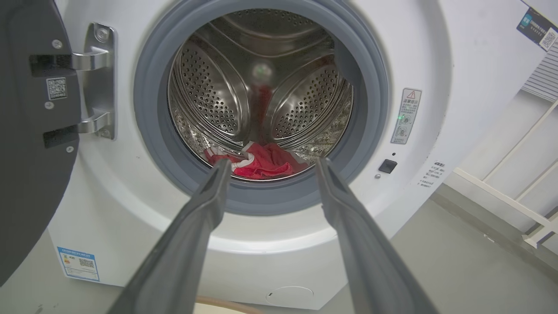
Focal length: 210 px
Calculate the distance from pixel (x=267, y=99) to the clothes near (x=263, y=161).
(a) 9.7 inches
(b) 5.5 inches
(a) 9.7 inches
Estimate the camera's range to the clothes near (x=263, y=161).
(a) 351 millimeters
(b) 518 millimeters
(b) 518 millimeters
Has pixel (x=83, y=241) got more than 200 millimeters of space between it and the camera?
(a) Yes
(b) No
(a) Yes
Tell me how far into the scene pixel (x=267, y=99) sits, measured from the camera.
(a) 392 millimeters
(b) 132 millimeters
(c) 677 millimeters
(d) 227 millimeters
(c) 677 millimeters
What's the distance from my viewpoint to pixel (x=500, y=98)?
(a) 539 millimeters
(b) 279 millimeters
(b) 279 millimeters
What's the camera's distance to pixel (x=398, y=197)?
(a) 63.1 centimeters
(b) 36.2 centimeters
(b) 36.2 centimeters
